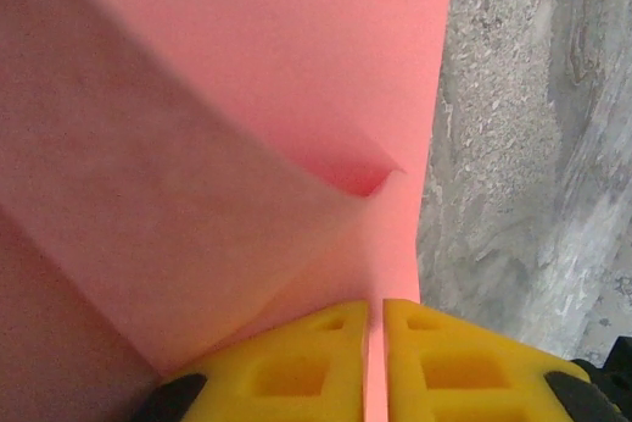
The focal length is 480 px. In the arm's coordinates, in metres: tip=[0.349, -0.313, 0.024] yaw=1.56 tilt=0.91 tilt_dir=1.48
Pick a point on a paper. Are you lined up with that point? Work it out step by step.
Paper: at (214, 35)
Spot straight below the gripper: (340, 305)
Offset right in the image ≈ -0.020 m
Offset up in the image ≈ 0.060 m
Image right, in the arm's axes = (cos(yaw), sin(yaw)) = (cos(1.56), sin(1.56)) = (0.011, 1.000)
Image up, in the arm's axes = (-sin(yaw), cos(yaw)) = (-1.000, 0.011)
Move = offset right * image right + offset up * image up = -0.020 * (0.011, 1.000) + 0.060 * (-1.000, 0.011) = (-0.060, -0.019) m
Goal = tip + move = (0.349, -0.313) + (-0.060, -0.019) = (0.289, -0.332) m
Length of the move = sqrt((-0.060)^2 + (-0.019)^2) = 0.063 m
Lined up (within 0.02 m)? 0.063 >= 0.02, so no
